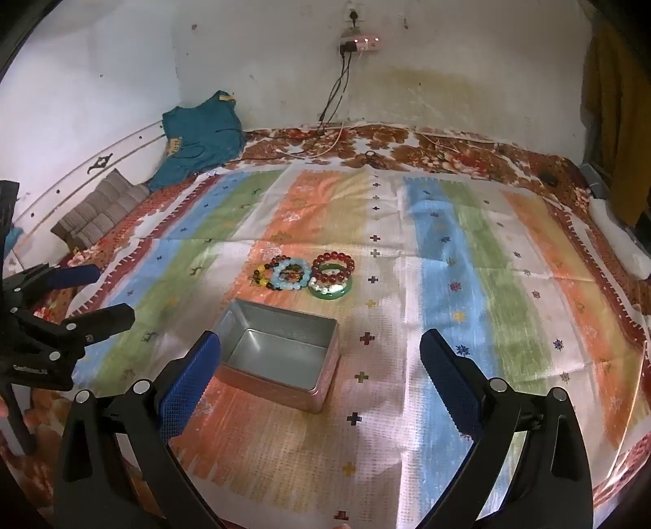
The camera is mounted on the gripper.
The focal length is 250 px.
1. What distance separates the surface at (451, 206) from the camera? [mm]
563
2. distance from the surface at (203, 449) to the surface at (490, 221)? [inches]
27.8
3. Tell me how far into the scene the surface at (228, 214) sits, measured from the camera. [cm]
58.4
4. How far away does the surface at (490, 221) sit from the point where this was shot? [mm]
517
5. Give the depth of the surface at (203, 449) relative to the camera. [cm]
19.6
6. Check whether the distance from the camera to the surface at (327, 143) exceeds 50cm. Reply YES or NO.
YES
